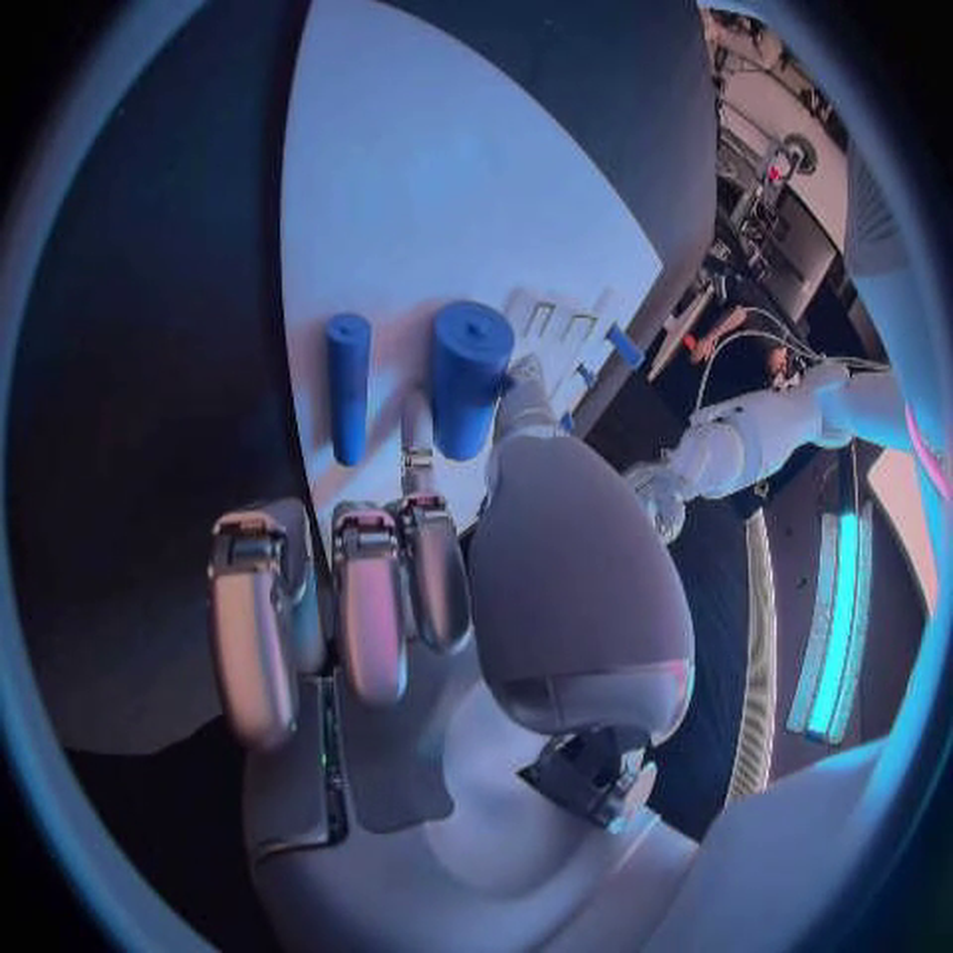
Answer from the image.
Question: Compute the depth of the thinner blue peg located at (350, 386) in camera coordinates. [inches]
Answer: Roughly 3.2 inches from the viewpoint.

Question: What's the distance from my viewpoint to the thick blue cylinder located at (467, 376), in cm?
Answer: About 10.5 centimetres.

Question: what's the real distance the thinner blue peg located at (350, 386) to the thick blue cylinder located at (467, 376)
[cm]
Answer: My estimate is 4.6 centimetres.

